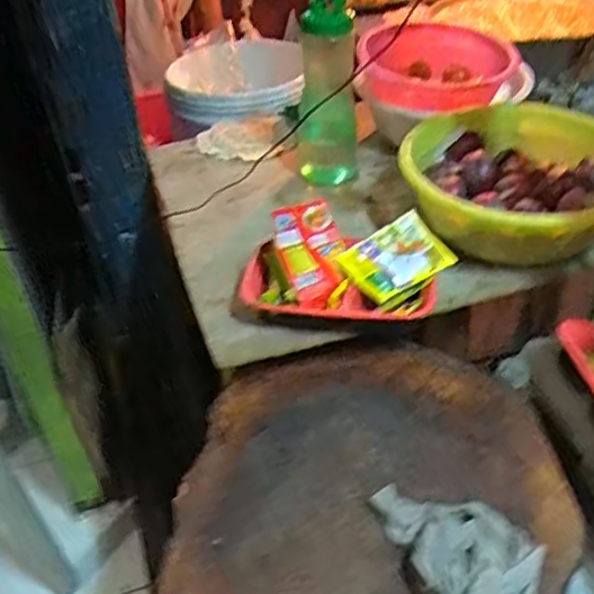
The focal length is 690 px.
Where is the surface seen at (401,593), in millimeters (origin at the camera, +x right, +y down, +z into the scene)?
(89, 254, 593)

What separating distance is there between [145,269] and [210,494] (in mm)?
651

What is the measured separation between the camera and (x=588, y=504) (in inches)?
28.02

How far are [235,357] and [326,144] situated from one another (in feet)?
1.42

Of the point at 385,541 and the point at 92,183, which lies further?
the point at 92,183

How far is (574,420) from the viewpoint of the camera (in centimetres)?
71.5

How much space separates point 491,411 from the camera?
744mm

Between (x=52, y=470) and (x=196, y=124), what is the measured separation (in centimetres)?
78.7

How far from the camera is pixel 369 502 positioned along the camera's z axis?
658mm

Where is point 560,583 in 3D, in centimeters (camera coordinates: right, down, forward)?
(23.5, 25.5, 61.5)

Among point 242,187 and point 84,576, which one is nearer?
point 242,187

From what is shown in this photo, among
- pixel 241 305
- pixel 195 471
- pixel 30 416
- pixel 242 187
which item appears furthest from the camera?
pixel 30 416

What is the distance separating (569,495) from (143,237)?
798mm

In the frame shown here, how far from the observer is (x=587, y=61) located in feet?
3.96

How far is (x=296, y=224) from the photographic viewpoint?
2.642ft

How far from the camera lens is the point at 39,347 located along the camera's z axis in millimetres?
1302

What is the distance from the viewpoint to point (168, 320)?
1362mm

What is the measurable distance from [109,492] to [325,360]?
2.910ft

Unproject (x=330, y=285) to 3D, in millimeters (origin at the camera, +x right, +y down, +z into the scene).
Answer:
(38, -13, 781)

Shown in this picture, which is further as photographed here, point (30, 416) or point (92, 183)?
point (30, 416)

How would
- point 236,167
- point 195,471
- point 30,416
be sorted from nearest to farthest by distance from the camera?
point 195,471
point 236,167
point 30,416

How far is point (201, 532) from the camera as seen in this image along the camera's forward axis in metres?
0.65

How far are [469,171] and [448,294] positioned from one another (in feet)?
0.57
